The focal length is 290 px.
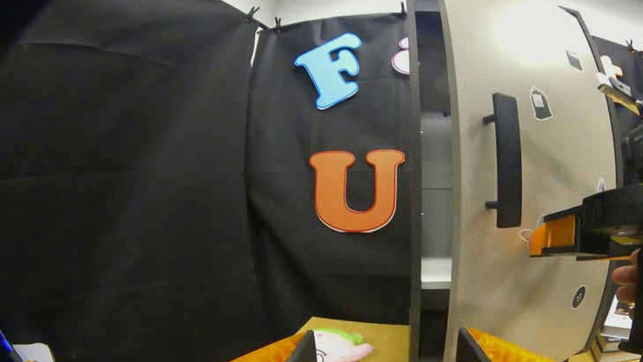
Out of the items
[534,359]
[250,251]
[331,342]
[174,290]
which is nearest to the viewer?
[534,359]

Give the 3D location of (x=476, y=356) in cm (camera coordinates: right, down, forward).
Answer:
(6.4, 8.8, 8.7)

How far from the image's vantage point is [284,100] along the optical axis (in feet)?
3.340

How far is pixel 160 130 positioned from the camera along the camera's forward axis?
74.7 cm

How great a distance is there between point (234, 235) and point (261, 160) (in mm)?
305

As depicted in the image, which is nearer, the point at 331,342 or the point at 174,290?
the point at 331,342

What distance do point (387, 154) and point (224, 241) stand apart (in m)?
0.613

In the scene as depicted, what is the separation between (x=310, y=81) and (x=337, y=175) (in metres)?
0.430

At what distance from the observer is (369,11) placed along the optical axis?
1.009 meters

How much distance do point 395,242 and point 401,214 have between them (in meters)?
0.099

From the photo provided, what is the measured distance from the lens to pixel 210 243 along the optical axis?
0.843 meters

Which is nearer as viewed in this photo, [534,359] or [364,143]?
[534,359]

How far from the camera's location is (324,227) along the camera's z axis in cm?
89.5

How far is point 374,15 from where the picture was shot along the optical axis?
0.973 metres

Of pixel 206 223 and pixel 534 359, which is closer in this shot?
pixel 534 359

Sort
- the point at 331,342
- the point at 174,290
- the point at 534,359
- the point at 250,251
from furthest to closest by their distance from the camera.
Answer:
the point at 250,251 > the point at 174,290 > the point at 331,342 > the point at 534,359

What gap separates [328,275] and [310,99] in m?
0.697

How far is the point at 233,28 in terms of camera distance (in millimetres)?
940

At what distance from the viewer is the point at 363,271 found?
83.2 centimetres

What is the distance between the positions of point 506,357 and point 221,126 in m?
0.992

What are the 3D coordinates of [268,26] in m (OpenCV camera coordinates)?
(-0.291, -0.795, 1.107)

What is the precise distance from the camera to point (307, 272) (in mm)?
901

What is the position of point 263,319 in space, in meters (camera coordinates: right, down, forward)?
(-0.248, 0.564, 0.926)
